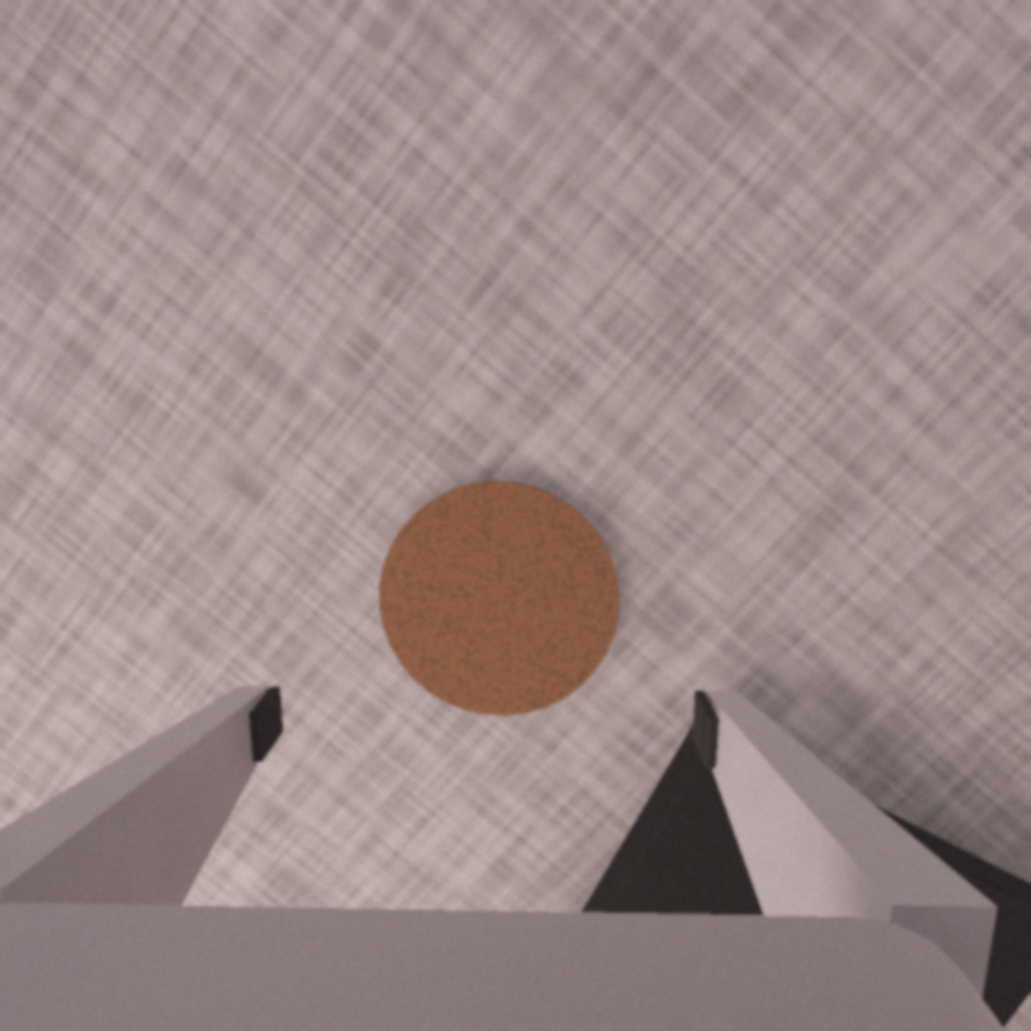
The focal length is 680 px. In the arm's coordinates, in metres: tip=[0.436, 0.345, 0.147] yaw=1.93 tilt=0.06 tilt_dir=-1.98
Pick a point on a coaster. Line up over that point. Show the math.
Coaster: at (499, 599)
Where the gripper would land: (514, 592)
Offset right in the image ≈ -0.006 m
Offset up in the image ≈ -0.003 m
Image right, in the arm's axes = (cos(yaw), sin(yaw)) = (cos(1.93), sin(1.93)) = (-0.352, 0.936)
Image up, in the arm's axes = (-sin(yaw), cos(yaw)) = (-0.936, -0.352)
Move = offset right × image right + offset up × image up = -0.006 × (-0.352, 0.936) + (-0.003) × (-0.936, -0.352) = (0.005, -0.005) m
Target = tip + move = (0.436, 0.345) + (0.005, -0.005) = (0.441, 0.340) m
Length of the move = √(0.005² + (-0.005)²) = 0.007 m
Lined up to begin with (within 0.02 m)? 0.007 < 0.02, so yes
